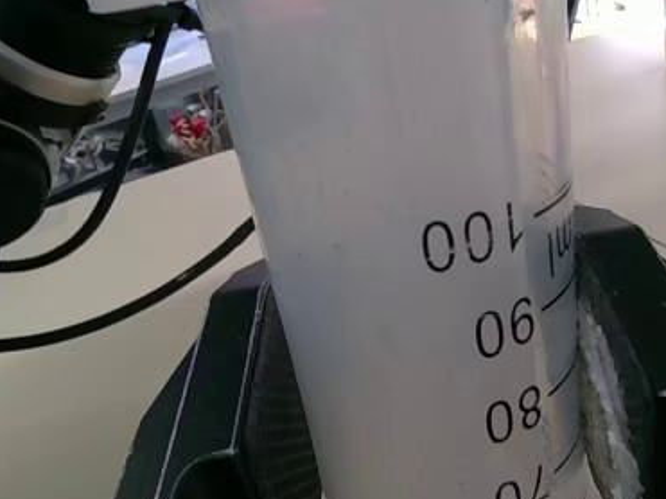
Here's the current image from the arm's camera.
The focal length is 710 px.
Give me the depth of the spot at x=458, y=259.
a: 4.3 cm
b: 10.5 cm
c: 6.7 cm
d: 16.3 cm
c

Quick one: depth of the spot at x=117, y=496?
a: 6.3 cm
b: 2.9 cm
c: 13.5 cm
a

Say which is nearer to the lens: the spot at x=65, y=87 or the spot at x=401, y=456.
a: the spot at x=65, y=87
b: the spot at x=401, y=456
b

What's the camera depth reading for the spot at x=200, y=352?
a: 7.4 cm
b: 55.6 cm
c: 28.4 cm
d: 14.5 cm
a

Estimate depth: the spot at x=447, y=113.
a: 6.3 cm
b: 19.9 cm
c: 11.2 cm
d: 35.3 cm
a

Find the distance between the spot at x=433, y=51 and the camera.
a: 6.2 cm
b: 12.9 cm
a

